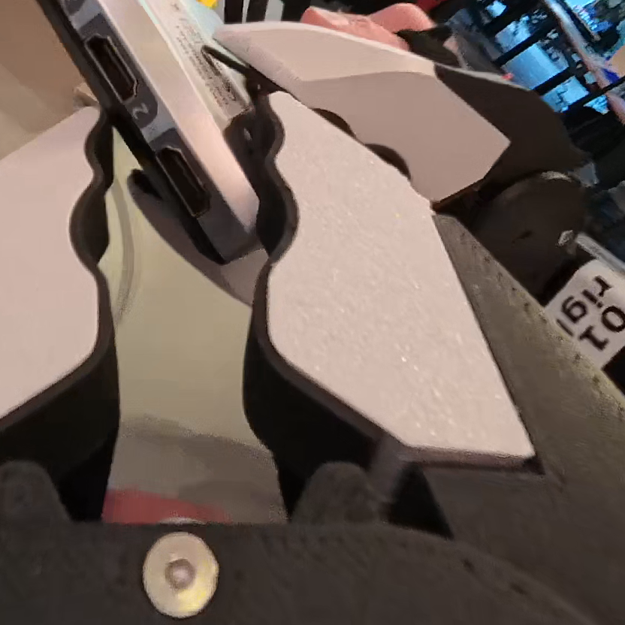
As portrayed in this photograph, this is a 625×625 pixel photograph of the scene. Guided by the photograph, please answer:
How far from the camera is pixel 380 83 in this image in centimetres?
14.1

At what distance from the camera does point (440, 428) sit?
0.073 meters

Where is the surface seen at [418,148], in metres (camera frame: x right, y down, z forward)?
(0.027, -0.045, 0.162)

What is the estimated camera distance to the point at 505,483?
0.071 m

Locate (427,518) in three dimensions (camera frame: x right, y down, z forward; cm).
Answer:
(1.0, 1.8, 6.9)

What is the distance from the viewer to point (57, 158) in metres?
0.095

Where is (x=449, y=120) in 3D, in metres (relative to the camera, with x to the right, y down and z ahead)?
(0.035, -0.052, 0.160)

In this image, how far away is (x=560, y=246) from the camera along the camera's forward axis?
220 mm

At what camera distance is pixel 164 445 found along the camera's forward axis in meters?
0.348

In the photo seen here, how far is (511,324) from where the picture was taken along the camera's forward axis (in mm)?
85

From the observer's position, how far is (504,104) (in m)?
0.166

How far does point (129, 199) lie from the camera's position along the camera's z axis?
39.3cm

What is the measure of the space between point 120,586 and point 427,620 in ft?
0.078
